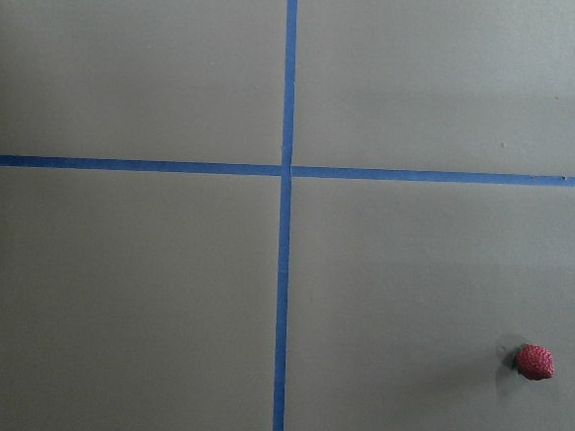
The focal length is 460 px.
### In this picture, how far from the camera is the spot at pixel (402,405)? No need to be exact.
42 centimetres

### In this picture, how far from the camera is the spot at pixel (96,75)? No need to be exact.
44 centimetres

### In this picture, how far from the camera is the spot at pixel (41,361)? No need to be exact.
42 centimetres

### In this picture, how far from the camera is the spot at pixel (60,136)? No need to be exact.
43 centimetres

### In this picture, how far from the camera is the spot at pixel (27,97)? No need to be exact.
43 centimetres

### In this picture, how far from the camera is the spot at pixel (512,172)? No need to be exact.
44 centimetres

